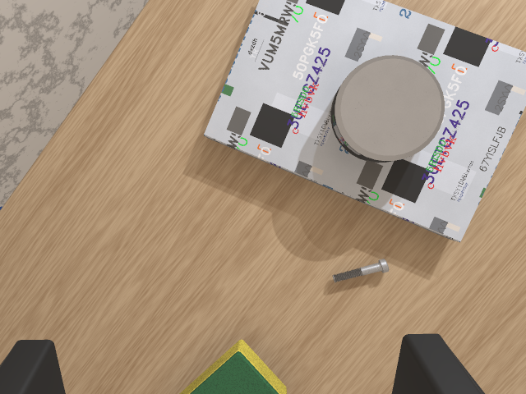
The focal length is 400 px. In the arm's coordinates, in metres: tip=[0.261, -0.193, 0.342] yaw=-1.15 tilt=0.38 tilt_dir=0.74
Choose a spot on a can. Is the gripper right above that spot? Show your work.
Can: at (387, 109)
Spot straight below the gripper: (264, 229)
Gap right in the image ≈ 0.101 m
Gap up in the image ≈ 0.103 m
Image right, in the arm's axes = (cos(yaw), sin(yaw)) = (cos(-1.15), sin(-1.15)) = (0.408, -0.913)
Image up, in the arm's axes = (-sin(yaw), cos(yaw)) = (0.913, 0.408)
Move = gap right · image right + gap up · image up = 0.101 · (0.408, -0.913) + 0.103 · (0.913, 0.408) = (0.135, -0.050) m
Target = tip + move = (0.261, -0.193) + (0.135, -0.050) = (0.396, -0.243) m
Length of the move = √(0.135² + (-0.050)²) = 0.144 m
Lined up (within 0.02 m)? 0.144 ≥ 0.02, so no
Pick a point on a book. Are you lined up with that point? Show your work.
Book: at (309, 73)
Spot straight below the gripper: (264, 229)
Gap right in the image ≈ 0.042 m
Gap up in the image ≈ 0.143 m
Image right, in the arm's axes = (cos(yaw), sin(yaw)) = (cos(-1.15), sin(-1.15)) = (0.408, -0.913)
Image up, in the arm's axes = (-sin(yaw), cos(yaw)) = (0.913, 0.408)
Move = gap right · image right + gap up · image up = 0.042 · (0.408, -0.913) + 0.143 · (0.913, 0.408) = (0.148, 0.020) m
Target = tip + move = (0.261, -0.193) + (0.148, 0.020) = (0.409, -0.173) m
Length of the move = √(0.148² + 0.020²) = 0.149 m
Lined up (within 0.02 m)? 0.149 ≥ 0.02, so no
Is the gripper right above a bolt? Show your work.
Bolt: at (362, 271)
Spot straight below the gripper: (264, 229)
Gap right in the image ≈ 0.090 m
Gap up in the image ≈ -0.038 m
Image right, in the arm's axes = (cos(yaw), sin(yaw)) = (cos(-1.15), sin(-1.15)) = (0.408, -0.913)
Image up, in the arm's axes = (-sin(yaw), cos(yaw)) = (0.913, 0.408)
Move = gap right · image right + gap up · image up = 0.090 · (0.408, -0.913) + (-0.038) · (0.913, 0.408) = (0.002, -0.098) m
Target = tip + move = (0.261, -0.193) + (0.002, -0.098) = (0.263, -0.291) m
Length of the move = √(0.002² + (-0.098)²) = 0.098 m
Lined up (within 0.02 m)? 0.098 ≥ 0.02, so no
